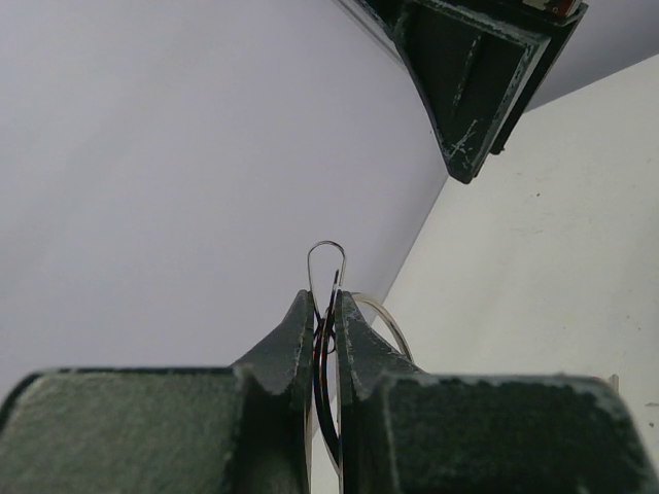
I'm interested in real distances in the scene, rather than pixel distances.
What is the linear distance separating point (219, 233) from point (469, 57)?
0.564 meters

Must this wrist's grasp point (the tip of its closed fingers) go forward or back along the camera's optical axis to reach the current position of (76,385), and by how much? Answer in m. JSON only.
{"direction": "back", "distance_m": 0.115}

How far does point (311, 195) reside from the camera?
0.754 metres

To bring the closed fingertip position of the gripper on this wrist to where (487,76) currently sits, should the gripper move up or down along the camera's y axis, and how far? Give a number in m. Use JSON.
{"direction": "up", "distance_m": 0.096}

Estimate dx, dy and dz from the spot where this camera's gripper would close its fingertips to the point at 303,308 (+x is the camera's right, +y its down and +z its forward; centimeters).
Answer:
(-0.8, 0.0, -2.3)

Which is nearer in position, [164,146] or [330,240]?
[164,146]

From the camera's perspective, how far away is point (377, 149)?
2.686ft

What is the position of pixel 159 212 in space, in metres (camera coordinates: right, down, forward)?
(-0.273, -0.062, 0.643)

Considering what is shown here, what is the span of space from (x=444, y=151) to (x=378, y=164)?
0.619 metres

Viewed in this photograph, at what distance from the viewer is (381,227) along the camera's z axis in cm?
81.2

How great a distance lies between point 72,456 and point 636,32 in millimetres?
803

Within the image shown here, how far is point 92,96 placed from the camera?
0.613 meters

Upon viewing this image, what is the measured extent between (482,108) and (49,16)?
69.6cm

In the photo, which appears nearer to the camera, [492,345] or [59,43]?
[492,345]

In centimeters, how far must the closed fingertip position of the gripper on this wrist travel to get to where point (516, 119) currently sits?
17.5

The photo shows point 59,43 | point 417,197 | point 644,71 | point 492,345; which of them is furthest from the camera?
point 417,197

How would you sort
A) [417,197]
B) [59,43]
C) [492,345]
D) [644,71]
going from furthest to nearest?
[417,197]
[59,43]
[644,71]
[492,345]

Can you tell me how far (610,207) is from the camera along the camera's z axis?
0.466 metres

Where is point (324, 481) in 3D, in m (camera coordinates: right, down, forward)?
(-0.008, 0.344, 0.599)

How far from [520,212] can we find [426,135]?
0.348 m

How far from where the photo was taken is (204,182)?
675 millimetres

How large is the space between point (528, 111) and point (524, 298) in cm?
46.1

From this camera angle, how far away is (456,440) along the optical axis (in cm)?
3.3

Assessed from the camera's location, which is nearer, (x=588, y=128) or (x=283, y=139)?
(x=588, y=128)

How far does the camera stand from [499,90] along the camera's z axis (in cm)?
17.8

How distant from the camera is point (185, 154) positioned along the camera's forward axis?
0.666 m

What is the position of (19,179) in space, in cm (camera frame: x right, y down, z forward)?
(-44.3, -10.2, 56.9)
